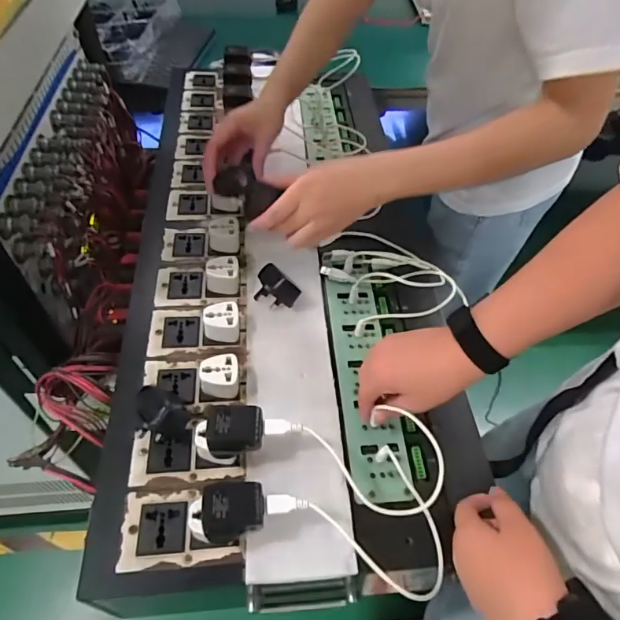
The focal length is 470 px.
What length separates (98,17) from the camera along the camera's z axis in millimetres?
1114

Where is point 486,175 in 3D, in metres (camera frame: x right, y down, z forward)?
(0.179, -0.136, 0.478)

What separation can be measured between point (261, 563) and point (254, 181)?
1.346 feet

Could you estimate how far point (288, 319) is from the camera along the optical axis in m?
0.557

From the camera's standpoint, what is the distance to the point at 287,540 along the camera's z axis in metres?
0.411

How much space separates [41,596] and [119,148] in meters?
1.255

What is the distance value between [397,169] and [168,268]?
0.312 metres

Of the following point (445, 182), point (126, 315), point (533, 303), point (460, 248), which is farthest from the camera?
point (460, 248)

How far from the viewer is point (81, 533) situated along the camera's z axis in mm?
1109

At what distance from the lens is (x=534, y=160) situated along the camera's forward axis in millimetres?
475

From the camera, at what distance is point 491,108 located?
614 mm

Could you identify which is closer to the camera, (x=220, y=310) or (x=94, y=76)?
(x=220, y=310)

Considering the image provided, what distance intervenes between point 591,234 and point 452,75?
1.136 feet

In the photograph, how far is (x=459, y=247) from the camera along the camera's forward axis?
2.615 feet

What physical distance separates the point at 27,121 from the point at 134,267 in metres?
0.232

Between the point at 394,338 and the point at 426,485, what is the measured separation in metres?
0.151

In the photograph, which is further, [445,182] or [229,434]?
[445,182]

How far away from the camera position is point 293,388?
512 millimetres

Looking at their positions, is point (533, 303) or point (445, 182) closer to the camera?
point (533, 303)

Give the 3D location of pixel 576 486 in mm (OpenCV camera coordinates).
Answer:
(204, 136, 360)

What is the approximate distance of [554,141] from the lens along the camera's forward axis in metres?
0.460

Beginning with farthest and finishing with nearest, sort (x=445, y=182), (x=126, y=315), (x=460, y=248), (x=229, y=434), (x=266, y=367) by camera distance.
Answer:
(x=460, y=248) > (x=126, y=315) > (x=266, y=367) > (x=445, y=182) > (x=229, y=434)

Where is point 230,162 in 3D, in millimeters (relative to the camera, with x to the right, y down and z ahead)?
(-98, -183, 588)
